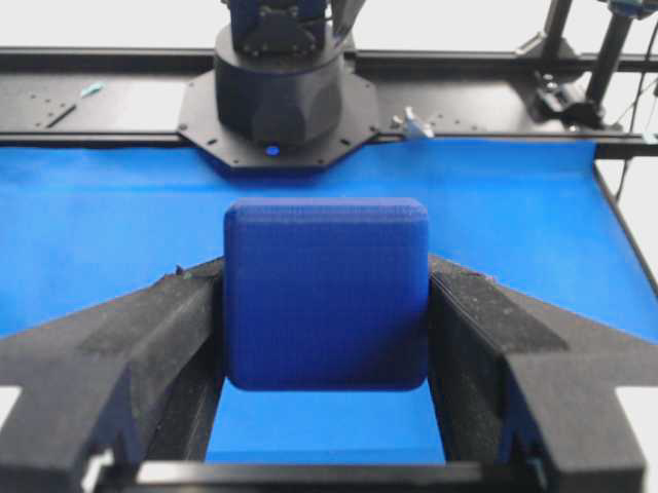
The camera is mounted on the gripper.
**Question:** What's the 3D distance the spot at (367, 269) to the spot at (325, 111)?
**Answer:** 504 millimetres.

**Question:** Determine whether the spot at (302, 288) is positioned farther from the camera than the spot at (254, 394). Return a boolean.
**Answer:** False

**Question:** Who is nearer to the camera, the spot at (464, 126) or the spot at (286, 242)?
**Answer:** The spot at (286, 242).

